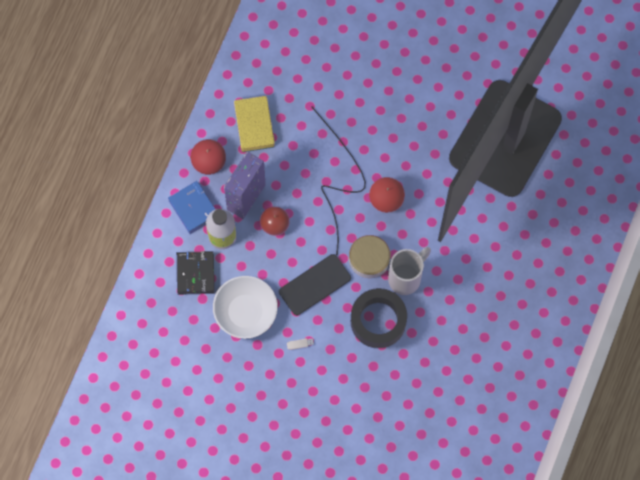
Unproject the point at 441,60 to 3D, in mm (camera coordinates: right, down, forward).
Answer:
(256, -379, 4420)

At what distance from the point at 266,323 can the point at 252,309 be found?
0.05m

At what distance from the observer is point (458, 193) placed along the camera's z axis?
13.070 ft

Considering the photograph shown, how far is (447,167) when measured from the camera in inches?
171.44

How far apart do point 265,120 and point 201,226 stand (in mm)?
260

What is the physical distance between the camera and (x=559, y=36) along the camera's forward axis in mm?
4263

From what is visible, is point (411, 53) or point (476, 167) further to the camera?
point (411, 53)

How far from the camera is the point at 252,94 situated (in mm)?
4397

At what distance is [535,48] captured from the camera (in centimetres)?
391.6

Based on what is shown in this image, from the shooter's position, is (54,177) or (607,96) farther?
(54,177)

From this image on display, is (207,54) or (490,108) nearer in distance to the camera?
(490,108)

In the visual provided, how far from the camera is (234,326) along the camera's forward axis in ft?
13.95

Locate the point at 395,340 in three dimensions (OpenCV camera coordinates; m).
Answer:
(0.152, 0.203, 4.226)

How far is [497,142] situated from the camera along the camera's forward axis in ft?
13.77

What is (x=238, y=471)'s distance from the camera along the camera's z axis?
4178 mm

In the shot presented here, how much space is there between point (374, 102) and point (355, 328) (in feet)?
1.65

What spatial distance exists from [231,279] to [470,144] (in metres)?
0.58
